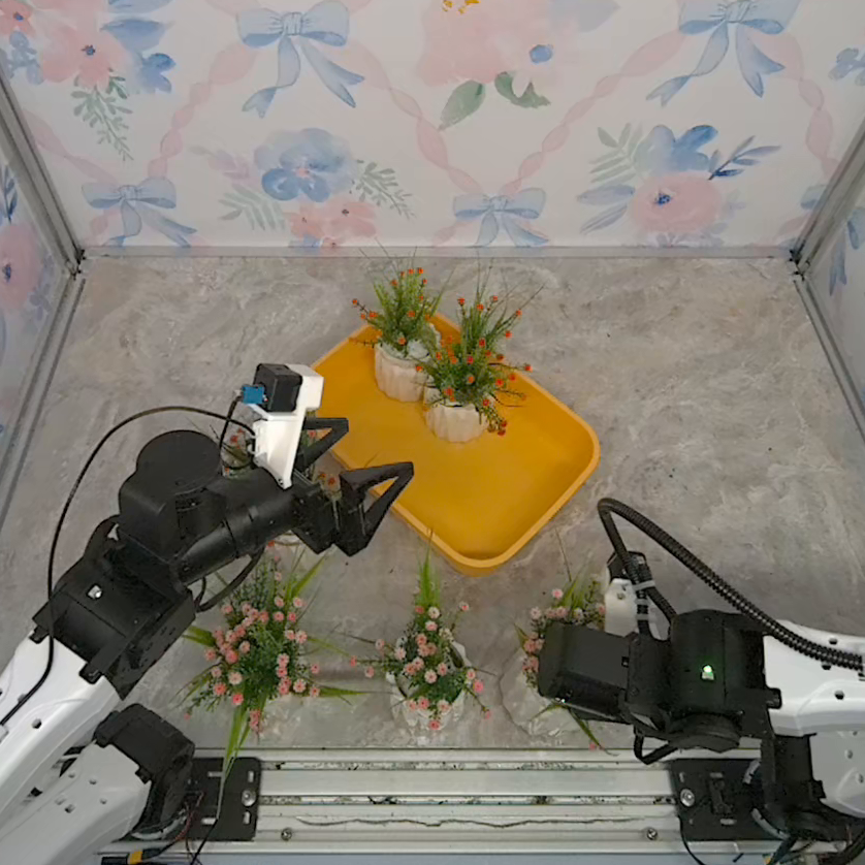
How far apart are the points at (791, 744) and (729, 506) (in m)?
0.329
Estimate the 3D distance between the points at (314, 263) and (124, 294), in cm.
29.4
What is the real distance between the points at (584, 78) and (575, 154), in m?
0.123
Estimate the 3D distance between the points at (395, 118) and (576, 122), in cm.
25.4
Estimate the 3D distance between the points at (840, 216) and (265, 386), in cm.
100.5
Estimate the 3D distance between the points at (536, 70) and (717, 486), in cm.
58.7
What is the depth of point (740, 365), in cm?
109.8
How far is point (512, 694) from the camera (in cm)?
82.3
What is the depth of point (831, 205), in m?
1.173
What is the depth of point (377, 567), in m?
0.903
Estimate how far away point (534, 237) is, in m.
1.250
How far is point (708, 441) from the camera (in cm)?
101.7
